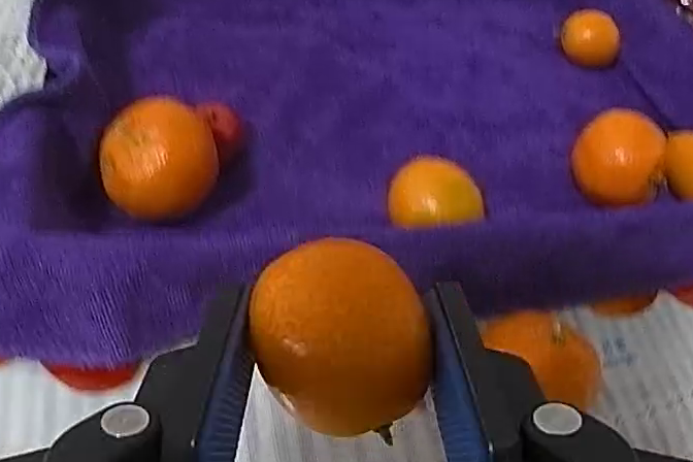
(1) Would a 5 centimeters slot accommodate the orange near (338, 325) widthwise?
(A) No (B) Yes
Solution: B
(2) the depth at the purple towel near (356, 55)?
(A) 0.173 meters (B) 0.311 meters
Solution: B
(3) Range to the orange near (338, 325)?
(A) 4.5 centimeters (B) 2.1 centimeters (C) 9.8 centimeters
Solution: C
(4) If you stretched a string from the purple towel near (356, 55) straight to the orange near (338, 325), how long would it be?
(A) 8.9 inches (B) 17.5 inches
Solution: A
